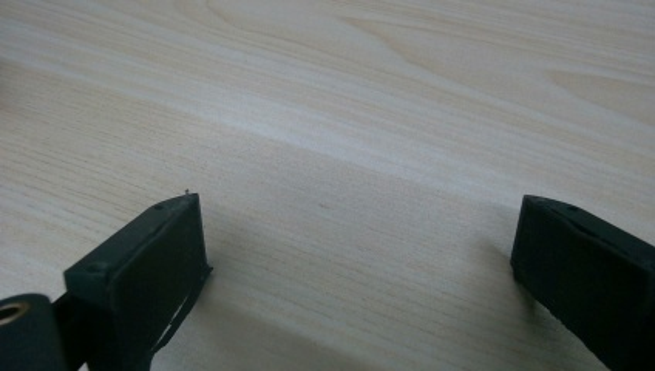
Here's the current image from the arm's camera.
I'd like the distance from the camera to the spot at (x=162, y=40). Round it.
=> 14 cm.
I'd like the distance from the camera to the spot at (x=356, y=231). Round it.
=> 10 cm.
I'd like the distance from the camera to the spot at (x=264, y=345). Round it.
=> 9 cm.
I'd like the distance from the camera to the spot at (x=612, y=25). Round it.
=> 15 cm.
I'd like the distance from the camera to the spot at (x=291, y=237). Round it.
=> 10 cm.
I'd like the distance from the camera to the spot at (x=382, y=163). Round it.
=> 12 cm.
Tell me the distance between the spot at (x=291, y=237) and the spot at (x=403, y=141). Round it.
=> 5 cm.
Estimate the camera's range to the spot at (x=403, y=141). Round it.
=> 12 cm.
